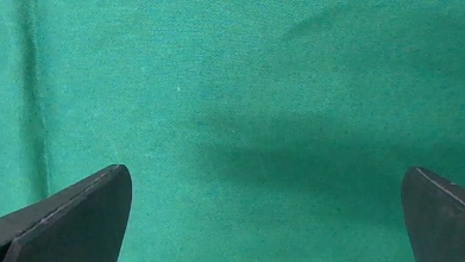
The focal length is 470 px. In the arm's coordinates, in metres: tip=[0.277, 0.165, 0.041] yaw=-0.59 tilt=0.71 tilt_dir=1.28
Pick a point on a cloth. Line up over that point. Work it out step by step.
Cloth: at (275, 17)
Spot straight below the gripper: (282, 139)
Error right in the picture ≈ -0.004 m
Error up in the picture ≈ 0.048 m
Picture right, in the arm's axes = (cos(yaw), sin(yaw)) = (cos(-0.59), sin(-0.59)) = (0.831, -0.556)
Picture up, in the arm's axes = (-sin(yaw), cos(yaw)) = (0.556, 0.831)
Move = error right × picture right + error up × picture up = -0.004 × (0.831, -0.556) + 0.048 × (0.556, 0.831) = (0.023, 0.042) m
Goal = tip + move = (0.277, 0.165) + (0.023, 0.042) = (0.300, 0.207) m
Distance to move = √(0.023² + 0.042²) = 0.048 m
Already lined up (within 0.02 m)? 0.048 ≥ 0.02, so no
